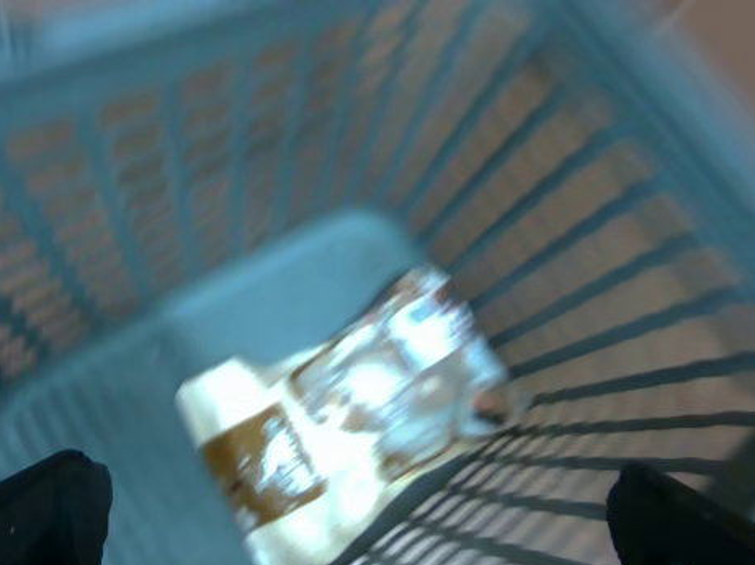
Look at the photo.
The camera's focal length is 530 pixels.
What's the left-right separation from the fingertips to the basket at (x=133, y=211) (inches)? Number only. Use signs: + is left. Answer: +4.7
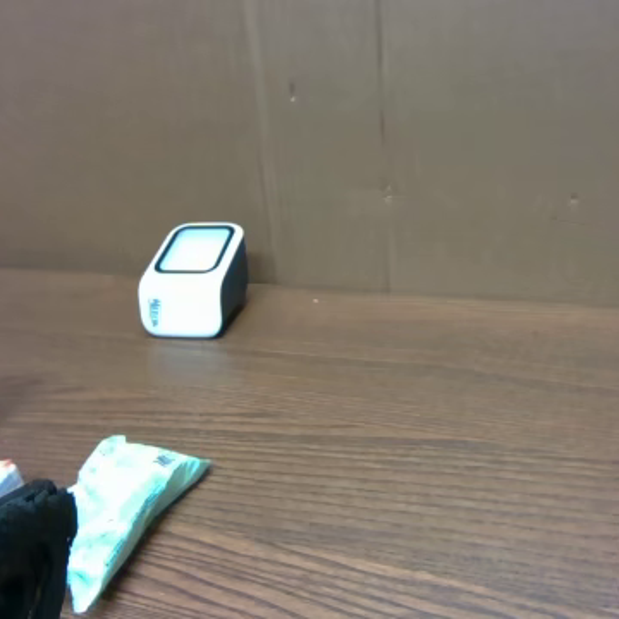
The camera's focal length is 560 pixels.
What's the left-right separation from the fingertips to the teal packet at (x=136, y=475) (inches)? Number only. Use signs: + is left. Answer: +5.5
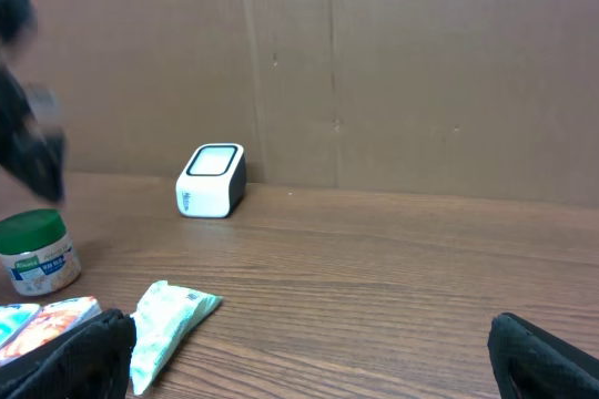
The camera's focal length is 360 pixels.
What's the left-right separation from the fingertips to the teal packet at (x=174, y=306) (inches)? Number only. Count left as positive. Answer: +5.5
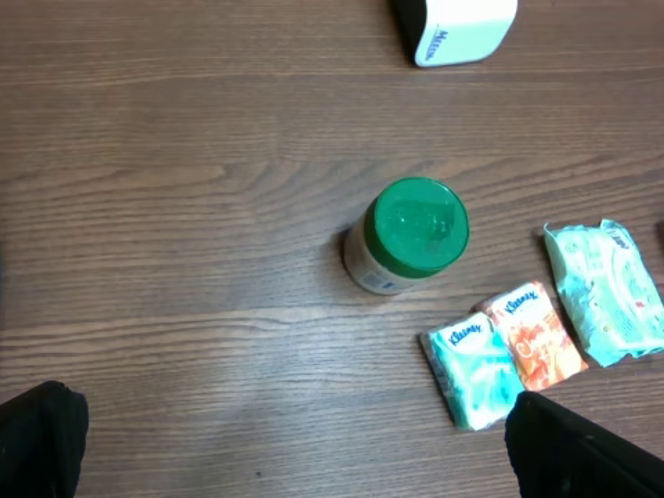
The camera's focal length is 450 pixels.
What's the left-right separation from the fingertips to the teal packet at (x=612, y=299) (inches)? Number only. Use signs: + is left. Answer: -10.1
